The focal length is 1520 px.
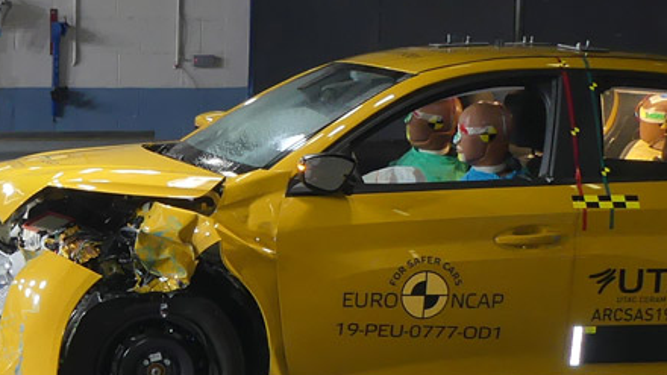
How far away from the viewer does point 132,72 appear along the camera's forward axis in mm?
13987

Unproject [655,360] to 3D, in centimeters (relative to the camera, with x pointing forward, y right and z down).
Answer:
(666, 142, 76)

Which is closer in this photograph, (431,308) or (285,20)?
(431,308)

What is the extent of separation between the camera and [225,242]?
6235mm

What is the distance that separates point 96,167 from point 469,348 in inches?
69.6

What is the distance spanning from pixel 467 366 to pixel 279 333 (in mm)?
836

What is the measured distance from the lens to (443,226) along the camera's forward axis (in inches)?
251

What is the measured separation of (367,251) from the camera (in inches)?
248

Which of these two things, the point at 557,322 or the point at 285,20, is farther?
the point at 285,20

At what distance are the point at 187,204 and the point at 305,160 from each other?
0.52 metres

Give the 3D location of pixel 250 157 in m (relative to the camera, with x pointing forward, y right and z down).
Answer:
(6.64, -0.36, -0.13)

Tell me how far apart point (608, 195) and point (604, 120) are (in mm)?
369

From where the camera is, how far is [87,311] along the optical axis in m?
6.21

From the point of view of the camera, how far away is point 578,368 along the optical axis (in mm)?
6599

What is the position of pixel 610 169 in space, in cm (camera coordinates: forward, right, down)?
(661, 121, -8)

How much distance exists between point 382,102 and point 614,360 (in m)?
1.52

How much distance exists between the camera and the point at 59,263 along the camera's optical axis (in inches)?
245

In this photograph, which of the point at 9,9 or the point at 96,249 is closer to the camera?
the point at 96,249

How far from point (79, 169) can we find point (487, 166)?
177 cm

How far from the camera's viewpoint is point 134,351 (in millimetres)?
6291

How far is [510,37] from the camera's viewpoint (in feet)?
42.4
